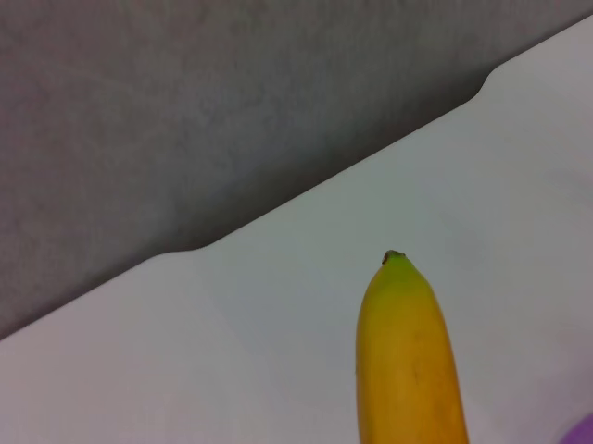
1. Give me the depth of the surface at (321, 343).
43.4 cm.
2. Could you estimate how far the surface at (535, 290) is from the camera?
41.2 cm.
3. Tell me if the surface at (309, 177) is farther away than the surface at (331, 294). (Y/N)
Y.
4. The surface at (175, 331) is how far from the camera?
48.2 cm.
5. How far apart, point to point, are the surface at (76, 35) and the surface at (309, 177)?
25.3 cm.
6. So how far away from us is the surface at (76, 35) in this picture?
40.4 cm.
